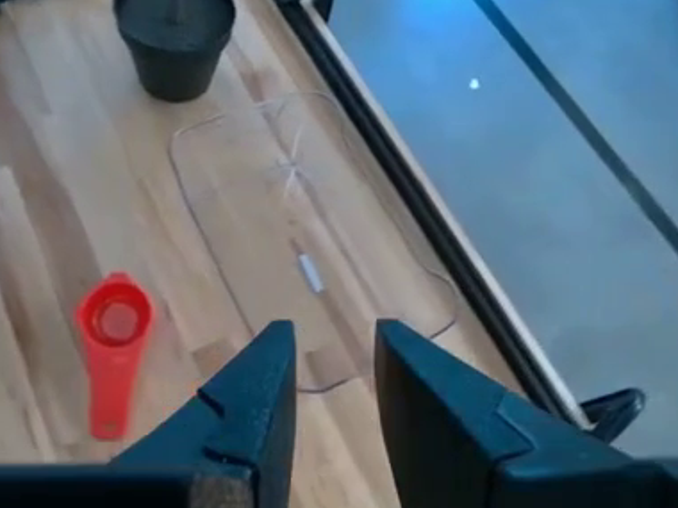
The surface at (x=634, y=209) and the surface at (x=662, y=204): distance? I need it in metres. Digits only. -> 0.12
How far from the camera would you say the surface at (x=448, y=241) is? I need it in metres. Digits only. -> 0.62
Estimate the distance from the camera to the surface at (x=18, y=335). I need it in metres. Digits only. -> 0.48
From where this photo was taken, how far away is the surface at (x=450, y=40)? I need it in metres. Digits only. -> 2.09
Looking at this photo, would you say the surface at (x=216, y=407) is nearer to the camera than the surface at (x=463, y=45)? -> Yes
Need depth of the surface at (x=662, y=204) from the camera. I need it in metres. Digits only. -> 1.97
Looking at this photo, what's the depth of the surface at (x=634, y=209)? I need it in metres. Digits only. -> 1.93
